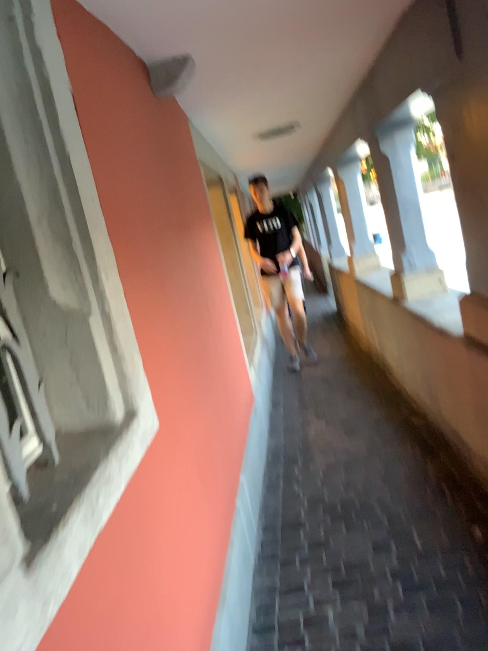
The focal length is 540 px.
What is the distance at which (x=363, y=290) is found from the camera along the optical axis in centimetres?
495

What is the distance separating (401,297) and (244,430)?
1446 millimetres

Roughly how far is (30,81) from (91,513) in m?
0.93

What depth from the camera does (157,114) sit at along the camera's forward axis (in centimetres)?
220

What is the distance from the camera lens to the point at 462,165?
2.17 metres

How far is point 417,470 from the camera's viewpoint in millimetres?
2795

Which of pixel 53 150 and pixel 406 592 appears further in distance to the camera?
pixel 406 592

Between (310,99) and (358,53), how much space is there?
77 cm

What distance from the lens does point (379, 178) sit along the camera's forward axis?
3674mm

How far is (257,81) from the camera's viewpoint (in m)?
2.81

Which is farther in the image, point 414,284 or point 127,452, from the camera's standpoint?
point 414,284

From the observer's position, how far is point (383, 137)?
3.56m

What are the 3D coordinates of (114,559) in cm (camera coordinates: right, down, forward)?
(-24, 46, 104)

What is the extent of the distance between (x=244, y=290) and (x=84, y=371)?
11.3ft

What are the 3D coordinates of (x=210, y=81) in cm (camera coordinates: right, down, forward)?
(-15, -114, 262)

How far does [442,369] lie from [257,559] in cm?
133

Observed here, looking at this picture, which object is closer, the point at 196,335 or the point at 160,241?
the point at 160,241

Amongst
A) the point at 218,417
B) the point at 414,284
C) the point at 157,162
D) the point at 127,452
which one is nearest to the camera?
the point at 127,452

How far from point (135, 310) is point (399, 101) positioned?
6.40ft

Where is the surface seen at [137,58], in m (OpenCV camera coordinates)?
(-0.38, -0.93, 1.95)

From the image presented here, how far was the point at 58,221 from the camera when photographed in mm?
1256

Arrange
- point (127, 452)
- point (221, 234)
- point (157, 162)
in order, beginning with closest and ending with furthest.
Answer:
point (127, 452) → point (157, 162) → point (221, 234)

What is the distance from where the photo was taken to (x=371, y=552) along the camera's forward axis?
2.21 m
